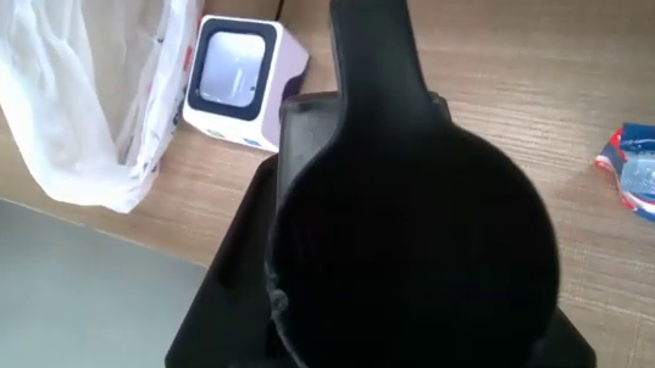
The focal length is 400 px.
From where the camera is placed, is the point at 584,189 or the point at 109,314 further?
the point at 109,314

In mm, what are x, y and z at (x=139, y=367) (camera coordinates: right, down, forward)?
(-613, 600, 1274)

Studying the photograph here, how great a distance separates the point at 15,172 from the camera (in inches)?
20.86

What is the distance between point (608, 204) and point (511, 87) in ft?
0.399

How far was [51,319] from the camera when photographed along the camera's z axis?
141.4 cm

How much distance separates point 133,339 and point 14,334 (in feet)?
1.834

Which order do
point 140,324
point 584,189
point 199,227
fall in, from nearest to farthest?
point 584,189, point 199,227, point 140,324

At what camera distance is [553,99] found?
342mm

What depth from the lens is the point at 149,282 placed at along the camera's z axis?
1.331 m

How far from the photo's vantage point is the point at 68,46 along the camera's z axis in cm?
40.5

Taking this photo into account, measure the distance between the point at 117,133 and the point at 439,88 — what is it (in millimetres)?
370

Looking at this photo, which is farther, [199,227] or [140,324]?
[140,324]

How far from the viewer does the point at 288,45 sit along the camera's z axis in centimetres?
37.4

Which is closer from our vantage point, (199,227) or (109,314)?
(199,227)

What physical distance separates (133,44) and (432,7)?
358mm

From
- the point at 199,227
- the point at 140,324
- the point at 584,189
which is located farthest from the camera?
the point at 140,324

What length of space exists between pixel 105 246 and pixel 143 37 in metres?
1.152

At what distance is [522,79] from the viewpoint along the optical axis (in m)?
0.352

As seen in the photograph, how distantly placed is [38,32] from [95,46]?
0.296 feet

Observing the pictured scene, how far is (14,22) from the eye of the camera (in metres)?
0.348

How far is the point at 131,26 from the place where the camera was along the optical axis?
494 millimetres

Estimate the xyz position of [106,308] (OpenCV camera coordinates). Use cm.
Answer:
(-76.8, 43.6, 135.6)

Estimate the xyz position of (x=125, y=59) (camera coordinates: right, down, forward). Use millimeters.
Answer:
(-252, -156, 490)
